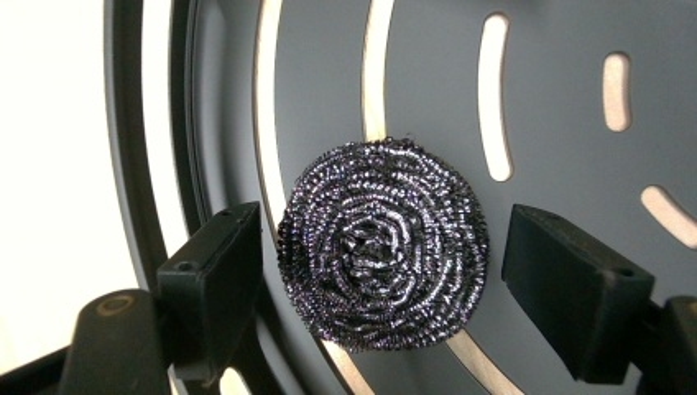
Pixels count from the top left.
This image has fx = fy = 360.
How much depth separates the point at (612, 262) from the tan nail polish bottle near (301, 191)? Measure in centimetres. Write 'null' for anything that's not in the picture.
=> null
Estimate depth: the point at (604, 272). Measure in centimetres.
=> 6.2 centimeters
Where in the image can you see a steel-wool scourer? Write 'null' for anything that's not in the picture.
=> (382, 254)
